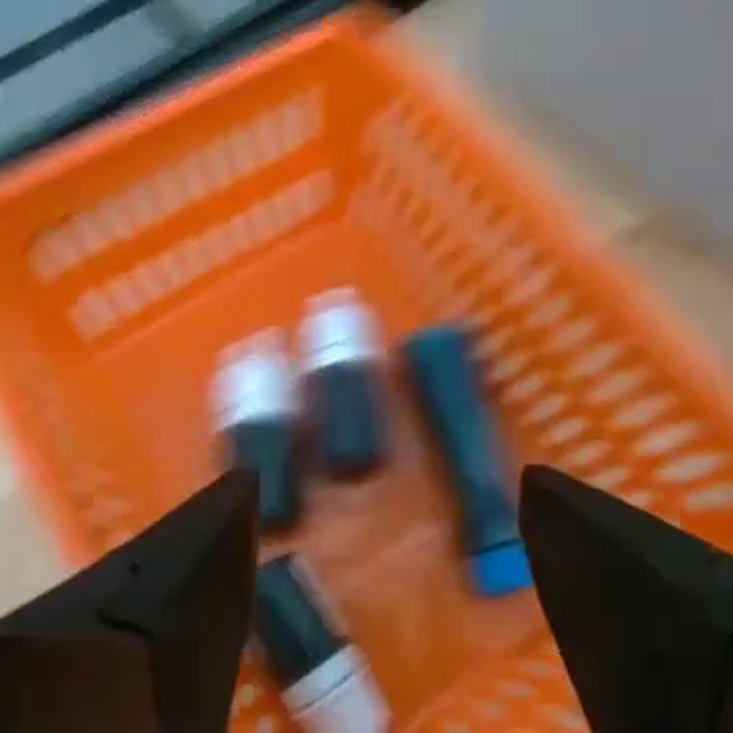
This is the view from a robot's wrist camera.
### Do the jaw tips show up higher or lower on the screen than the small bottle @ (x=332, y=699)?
higher

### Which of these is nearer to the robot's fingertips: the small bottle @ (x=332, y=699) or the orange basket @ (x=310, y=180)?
the small bottle

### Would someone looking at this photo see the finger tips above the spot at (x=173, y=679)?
yes

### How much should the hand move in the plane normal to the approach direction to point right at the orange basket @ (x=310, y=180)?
15 mm left, then 44 mm up

